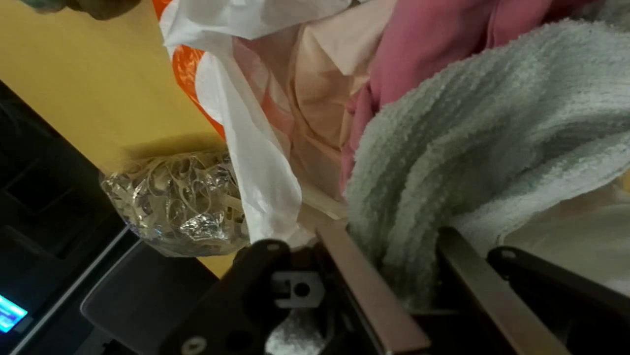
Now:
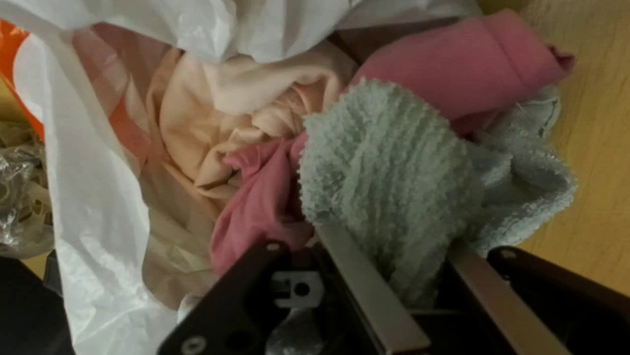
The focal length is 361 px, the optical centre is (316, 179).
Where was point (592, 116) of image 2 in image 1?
out of view
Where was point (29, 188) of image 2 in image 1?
[223, 199]
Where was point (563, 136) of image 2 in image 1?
out of view
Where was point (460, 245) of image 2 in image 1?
on the gripper
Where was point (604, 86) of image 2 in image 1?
out of view
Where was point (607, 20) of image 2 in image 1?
out of view
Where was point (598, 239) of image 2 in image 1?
out of view
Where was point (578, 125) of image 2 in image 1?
out of view
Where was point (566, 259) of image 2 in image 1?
out of view
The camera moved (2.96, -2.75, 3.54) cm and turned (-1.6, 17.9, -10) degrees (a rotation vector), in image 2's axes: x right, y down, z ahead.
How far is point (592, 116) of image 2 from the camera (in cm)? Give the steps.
In image 1: out of view, so can't triangulate
Depth: about 21.0 cm
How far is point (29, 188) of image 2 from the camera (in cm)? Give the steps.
In image 1: (223, 199)
Lens distortion: small
Corrected for the turn = (223, 199) rotated by (1.6, -17.9, 10) degrees = (87, 161)
Disparity in x = 87 - 29 = 58 px
Pixels from centre = 87 - 316 = -229 px
Depth = (focal length * move right - pixels from centre * move ahead) / disparity = (361 * 2.96 - (-229) * 3.54) / 58 = (1068.56 - (-810.66)) / 58 = 1879.22 / 58 = 32.4 cm
